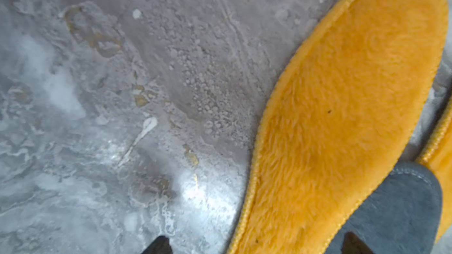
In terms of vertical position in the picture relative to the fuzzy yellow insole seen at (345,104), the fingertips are further down.
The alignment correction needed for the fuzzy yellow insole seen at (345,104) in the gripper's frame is 4.4 cm to the right and 4.6 cm up.
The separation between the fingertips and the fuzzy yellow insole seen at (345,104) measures 7.4 cm.
